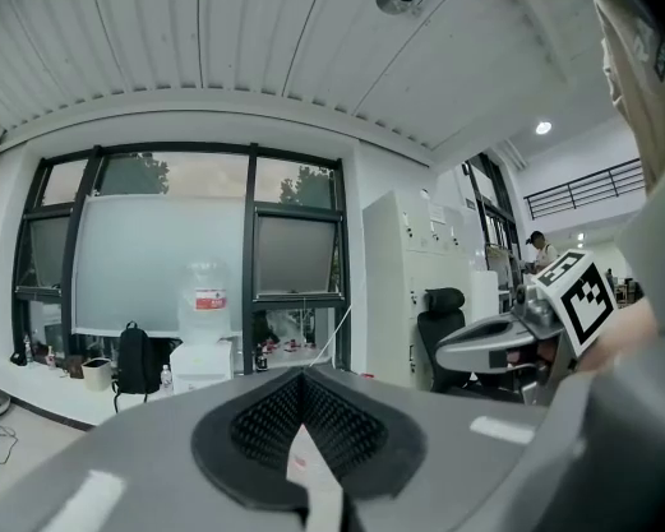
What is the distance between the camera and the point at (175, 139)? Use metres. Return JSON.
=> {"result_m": 1.30}
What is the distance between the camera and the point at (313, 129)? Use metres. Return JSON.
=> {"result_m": 1.64}
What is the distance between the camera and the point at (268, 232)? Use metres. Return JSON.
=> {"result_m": 1.68}
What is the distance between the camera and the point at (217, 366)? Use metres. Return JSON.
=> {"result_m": 0.76}
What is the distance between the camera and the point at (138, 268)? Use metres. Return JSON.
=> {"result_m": 1.11}
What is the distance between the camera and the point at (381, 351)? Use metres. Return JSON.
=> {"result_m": 1.38}
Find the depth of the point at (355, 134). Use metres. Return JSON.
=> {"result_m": 1.81}
